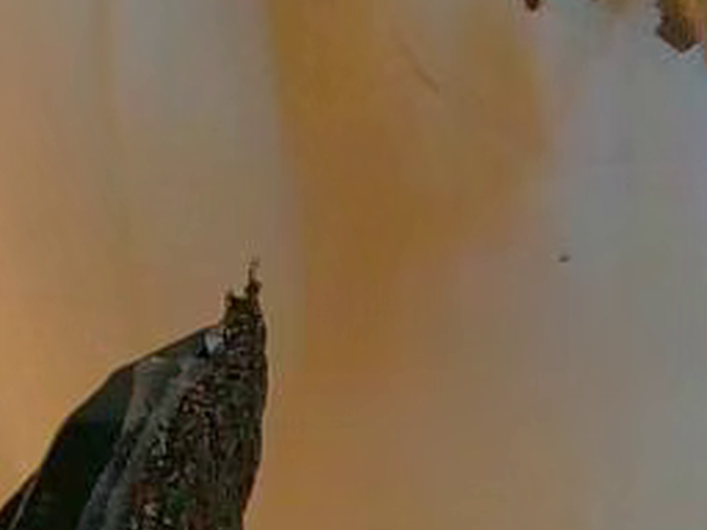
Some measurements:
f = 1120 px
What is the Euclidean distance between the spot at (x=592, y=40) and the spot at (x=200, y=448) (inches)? 4.9 in
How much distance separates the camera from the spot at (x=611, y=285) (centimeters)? 20.6 cm
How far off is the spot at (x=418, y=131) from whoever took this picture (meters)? 0.238 m
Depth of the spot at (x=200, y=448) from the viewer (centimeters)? 9.3 cm
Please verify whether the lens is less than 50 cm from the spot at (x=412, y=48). yep
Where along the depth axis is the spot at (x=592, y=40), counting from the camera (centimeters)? 19.1 cm
